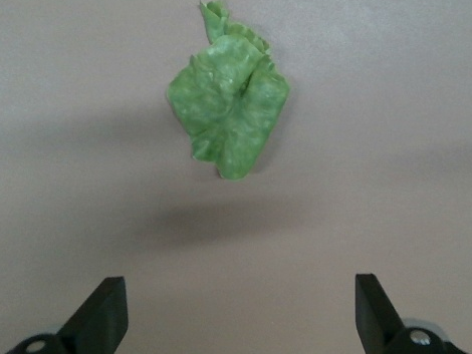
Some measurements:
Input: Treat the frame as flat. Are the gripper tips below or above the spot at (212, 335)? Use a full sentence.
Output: The gripper tips appear above the spot at (212, 335) in the frame.
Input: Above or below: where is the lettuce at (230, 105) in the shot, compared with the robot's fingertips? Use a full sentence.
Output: The lettuce at (230, 105) appears above the robot's fingertips in the shot.
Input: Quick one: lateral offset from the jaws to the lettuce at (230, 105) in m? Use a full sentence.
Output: The sideways correction needed to align the end effector with the lettuce at (230, 105) is 0.016 metres to the left.
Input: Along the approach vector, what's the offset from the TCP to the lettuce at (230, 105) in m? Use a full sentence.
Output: Projected onto the approach axis, the distance from the fingertips to the lettuce at (230, 105) comes to 0.149 metres.
